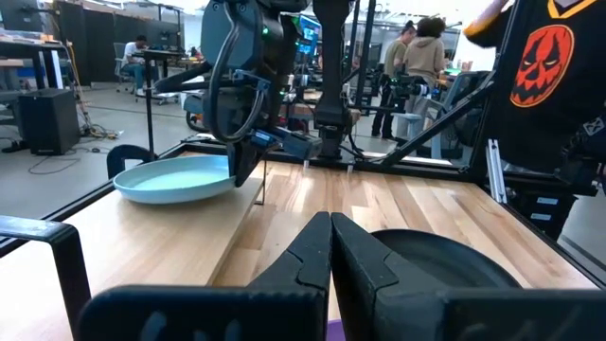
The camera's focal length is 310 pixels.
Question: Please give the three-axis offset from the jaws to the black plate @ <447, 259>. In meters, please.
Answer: Right: 0.175 m; down: 0.187 m; forward: 0.241 m

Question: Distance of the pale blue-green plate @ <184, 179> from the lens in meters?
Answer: 0.470 m

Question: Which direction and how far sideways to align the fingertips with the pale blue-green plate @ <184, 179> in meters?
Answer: Left: 0.197 m

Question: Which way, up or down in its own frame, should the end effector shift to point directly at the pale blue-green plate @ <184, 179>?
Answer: Down

